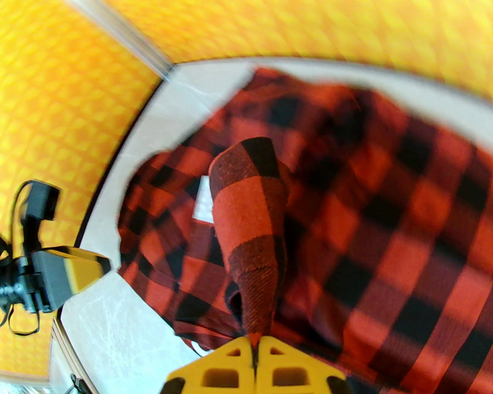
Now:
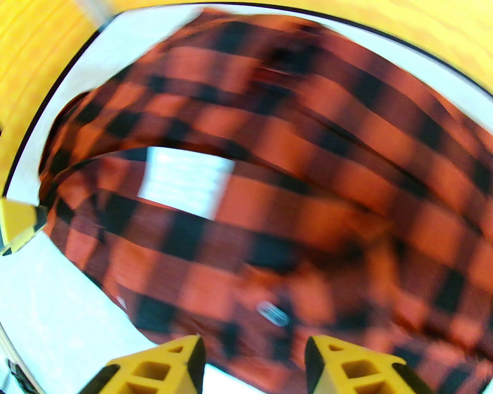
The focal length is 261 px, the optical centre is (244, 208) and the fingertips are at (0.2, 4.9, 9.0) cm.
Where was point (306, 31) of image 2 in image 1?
[352, 101]
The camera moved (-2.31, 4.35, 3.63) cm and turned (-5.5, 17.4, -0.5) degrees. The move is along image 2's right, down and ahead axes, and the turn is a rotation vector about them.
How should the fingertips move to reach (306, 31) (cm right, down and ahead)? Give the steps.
Match in image 1: (352, 101)
Lens distortion: too large to triangulate
Depth by eye ≈ 21.0 cm
Right of the camera ≈ 6.2 cm
Down from the camera ≈ -18.0 cm
From the fingertips = (right, down, depth) - fingertips = (6.2, -18.0, 21.0) - (0.2, 4.9, 9.0) = (6.0, -22.9, 12.0) cm
If I closed now, would that point be between the fingertips? no
